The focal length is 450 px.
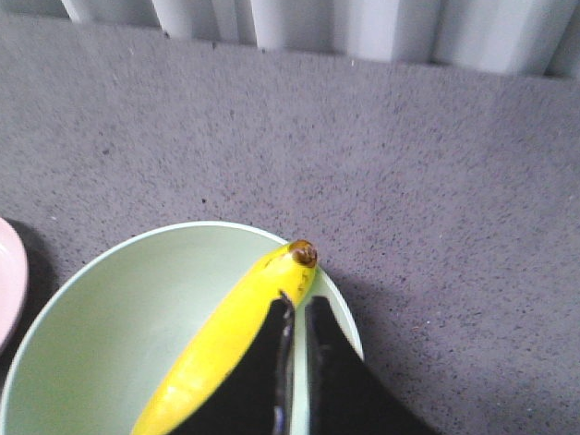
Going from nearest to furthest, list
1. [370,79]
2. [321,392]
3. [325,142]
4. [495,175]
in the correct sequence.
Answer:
[321,392] < [495,175] < [325,142] < [370,79]

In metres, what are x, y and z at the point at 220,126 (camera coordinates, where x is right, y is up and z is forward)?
(-0.075, 0.097, 0.484)

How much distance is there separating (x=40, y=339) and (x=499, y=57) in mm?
503

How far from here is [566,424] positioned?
30.4cm

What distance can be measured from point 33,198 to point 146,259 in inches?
8.17

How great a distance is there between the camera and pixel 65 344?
0.931 feet

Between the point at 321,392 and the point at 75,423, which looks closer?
the point at 321,392

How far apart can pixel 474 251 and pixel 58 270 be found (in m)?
0.355

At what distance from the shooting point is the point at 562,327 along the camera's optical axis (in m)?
0.340

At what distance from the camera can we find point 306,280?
10.43 inches

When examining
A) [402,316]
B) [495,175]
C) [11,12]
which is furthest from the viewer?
[11,12]

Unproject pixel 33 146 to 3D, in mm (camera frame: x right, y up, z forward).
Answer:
(-273, 76, 487)

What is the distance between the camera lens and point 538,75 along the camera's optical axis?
51.2 centimetres

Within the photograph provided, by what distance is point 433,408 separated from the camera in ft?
1.037

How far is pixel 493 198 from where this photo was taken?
41.0 cm

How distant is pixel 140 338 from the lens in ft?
1.065

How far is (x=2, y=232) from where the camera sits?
39.5 cm

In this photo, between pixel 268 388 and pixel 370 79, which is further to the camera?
pixel 370 79

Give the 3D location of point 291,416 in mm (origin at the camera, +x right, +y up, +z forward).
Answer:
(0, -39, 90)

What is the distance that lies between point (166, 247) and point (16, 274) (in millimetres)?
155

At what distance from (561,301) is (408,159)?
178 mm

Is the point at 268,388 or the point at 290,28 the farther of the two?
the point at 290,28

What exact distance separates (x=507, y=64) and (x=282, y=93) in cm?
24.9
